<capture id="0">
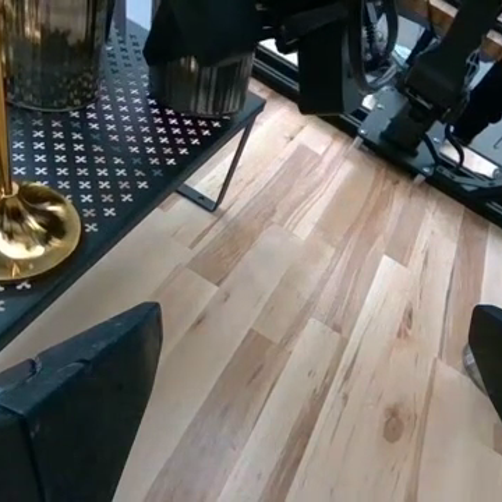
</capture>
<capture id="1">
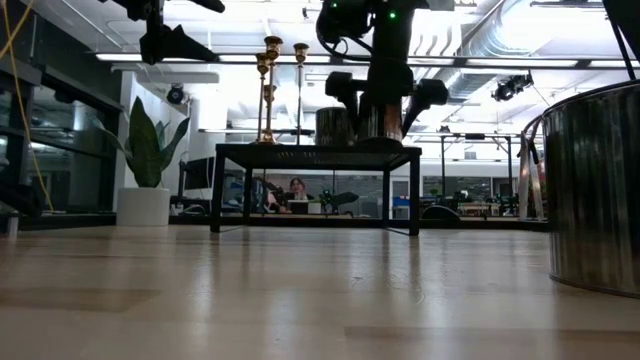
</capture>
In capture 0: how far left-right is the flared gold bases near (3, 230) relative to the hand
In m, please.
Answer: Left 0.140 m.
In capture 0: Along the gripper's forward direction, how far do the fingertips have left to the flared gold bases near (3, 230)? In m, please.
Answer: 0.106 m.
